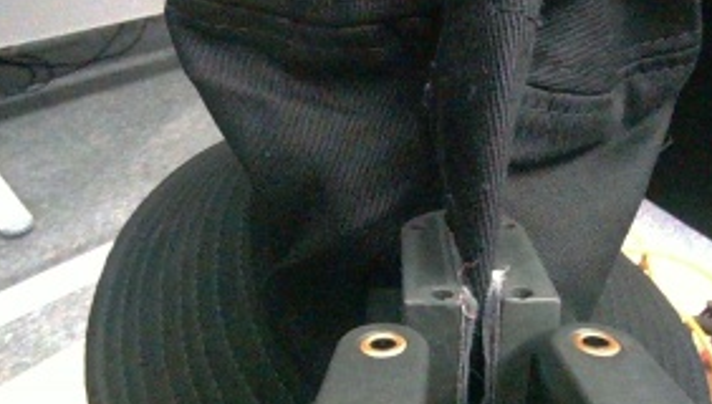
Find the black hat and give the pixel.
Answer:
(377,190)

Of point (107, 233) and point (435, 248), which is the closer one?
point (435, 248)

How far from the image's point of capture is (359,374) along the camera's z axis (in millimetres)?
68

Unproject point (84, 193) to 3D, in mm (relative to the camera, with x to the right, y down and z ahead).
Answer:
(-712, -20, 1522)

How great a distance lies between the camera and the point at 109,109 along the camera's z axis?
1817mm

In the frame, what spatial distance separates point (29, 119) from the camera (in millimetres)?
1742

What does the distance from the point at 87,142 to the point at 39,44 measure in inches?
25.07

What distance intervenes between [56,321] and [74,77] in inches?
40.21

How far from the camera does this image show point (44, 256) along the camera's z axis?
1.350 metres

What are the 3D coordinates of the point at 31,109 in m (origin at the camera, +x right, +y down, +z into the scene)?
(-0.979, -0.276, 1.780)

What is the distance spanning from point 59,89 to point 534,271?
2.072 metres

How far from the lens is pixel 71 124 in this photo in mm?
1741

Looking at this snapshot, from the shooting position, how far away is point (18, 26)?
5.670 ft

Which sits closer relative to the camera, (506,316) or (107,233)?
(506,316)

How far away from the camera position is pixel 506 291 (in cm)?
8.2

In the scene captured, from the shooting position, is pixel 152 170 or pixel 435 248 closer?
pixel 435 248

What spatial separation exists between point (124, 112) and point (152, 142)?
0.625ft

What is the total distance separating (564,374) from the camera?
0.217 feet
